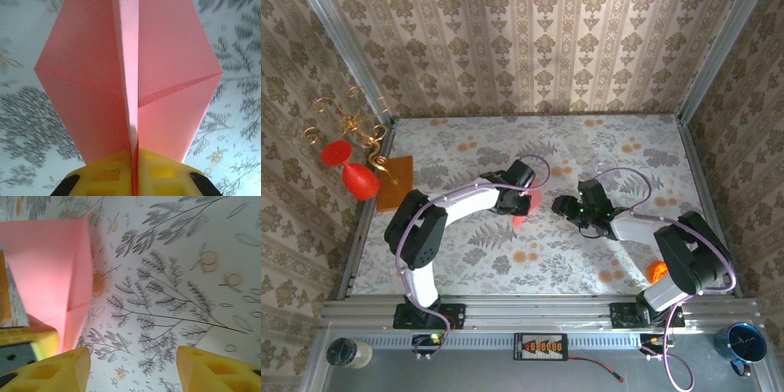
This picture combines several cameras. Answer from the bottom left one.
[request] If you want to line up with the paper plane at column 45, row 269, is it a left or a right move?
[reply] Left
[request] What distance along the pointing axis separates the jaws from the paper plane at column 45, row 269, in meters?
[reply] Around 0.092 meters
